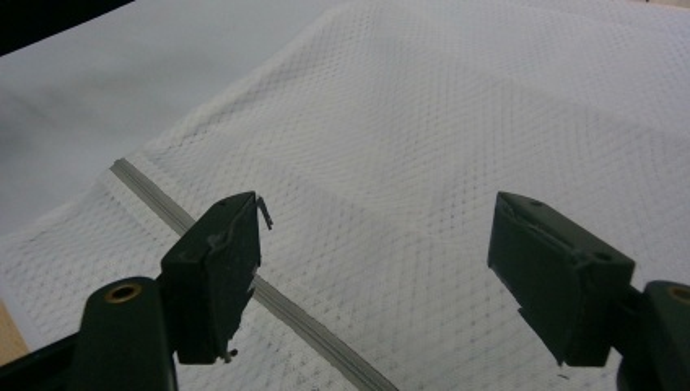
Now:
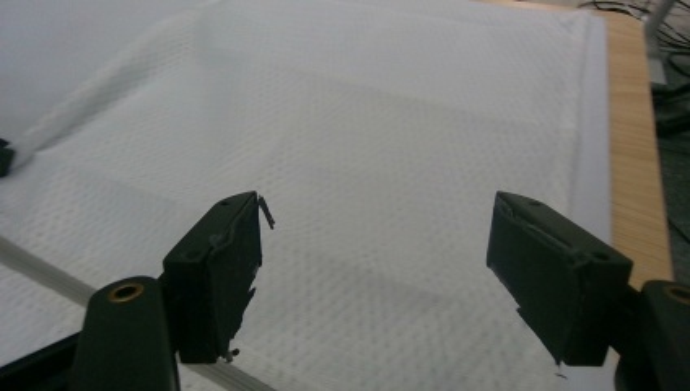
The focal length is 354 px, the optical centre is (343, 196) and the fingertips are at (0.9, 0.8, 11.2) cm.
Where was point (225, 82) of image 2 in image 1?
[397, 79]
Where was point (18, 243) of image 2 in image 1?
[185, 209]
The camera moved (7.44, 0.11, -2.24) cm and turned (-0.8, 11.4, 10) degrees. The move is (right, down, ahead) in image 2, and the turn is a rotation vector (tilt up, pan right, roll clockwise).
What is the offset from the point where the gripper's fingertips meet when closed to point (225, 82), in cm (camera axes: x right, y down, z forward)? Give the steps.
In image 1: (397, 79)
Lens distortion: small
Corrected for the turn = (397, 79) rotated by (0.8, -11.4, -10) degrees = (305, 73)
Shift in x = 305 − 225 = 80 px
Pixels from centre = 305 − 343 = -38 px
Depth = (focal length × move right − pixels from centre × move ahead) / shift = (354 × 7.44 − (-38) × (-2.24)) / 80 = (2633.76 − 85.12) / 80 = 2548.64 / 80 = 31.9 cm
Right of the camera = (x − centre x) × depth / focal length = (225 − 343) × 31.9 / 354 = -10.6 cm
Down from the camera = (y − centre y) × depth / focal length = (82 − 196) × 31.9 / 354 = -10.3 cm
Offset = (right, down, depth) − fingertips = (-10.6, -10.3, 31.9) − (0.9, 0.8, 11.2) = (-11.5, -11.1, 20.7) cm
If I closed now, would that point be between the fingertips? no
